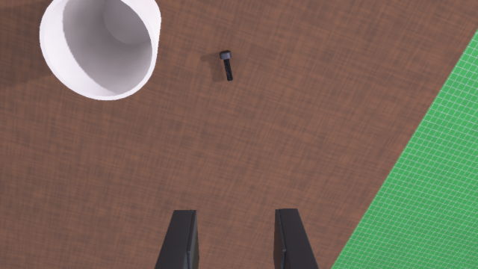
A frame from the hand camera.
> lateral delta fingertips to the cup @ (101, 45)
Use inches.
Left 4.6 inches.
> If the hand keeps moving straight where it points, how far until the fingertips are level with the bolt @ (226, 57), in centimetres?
26.9 centimetres.
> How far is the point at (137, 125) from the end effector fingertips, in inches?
12.2 inches.
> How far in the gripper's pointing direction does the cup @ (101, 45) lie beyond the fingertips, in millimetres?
244 millimetres.
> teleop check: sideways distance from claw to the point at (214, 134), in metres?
Left 0.022 metres.
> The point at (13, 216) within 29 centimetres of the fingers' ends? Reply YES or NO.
NO.
